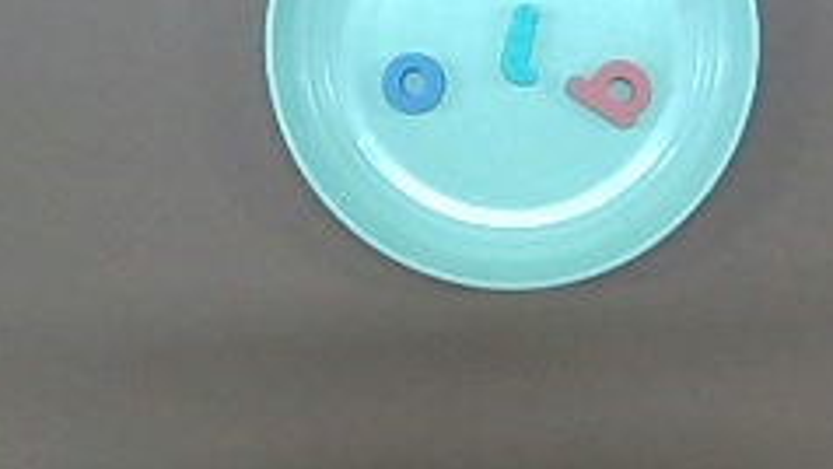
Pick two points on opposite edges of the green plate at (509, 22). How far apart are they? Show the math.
Physical size ~ 19.8 cm
Edge pixels: (267, 43), (757, 43)
Size in pixels = 757 - 267 = 490 px
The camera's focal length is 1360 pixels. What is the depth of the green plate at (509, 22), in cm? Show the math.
Depth = focal length * physical size / size in pixels = 1360 * 19.8 / 490 = 55.0 cm
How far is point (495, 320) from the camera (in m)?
0.581
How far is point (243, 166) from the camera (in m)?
0.574
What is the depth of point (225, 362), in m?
0.582
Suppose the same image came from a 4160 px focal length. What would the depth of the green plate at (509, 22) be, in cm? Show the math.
Depth = focal length * physical size / size in pixels = 4160 * 19.8 / 490 = 168.1 cm
